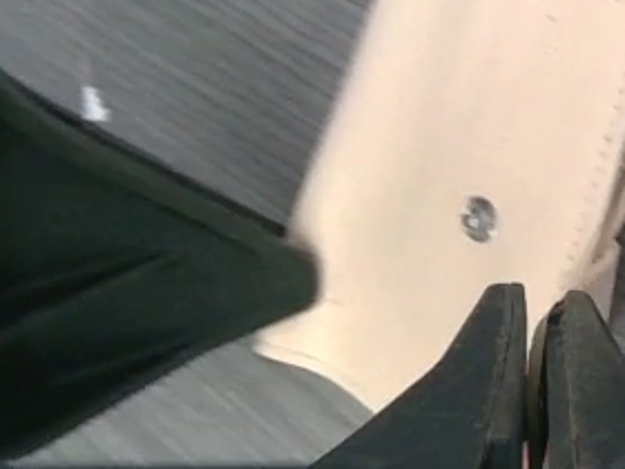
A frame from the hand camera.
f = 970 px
* **depth reading for the spot at pixel <391, 21>:** 8 inches
* **the spot at pixel <295, 206> distance from lens:** 9 inches
* **the spot at pixel <282, 157> depth value:** 10 inches
* **the spot at pixel <36, 54> distance from lens:** 12 inches
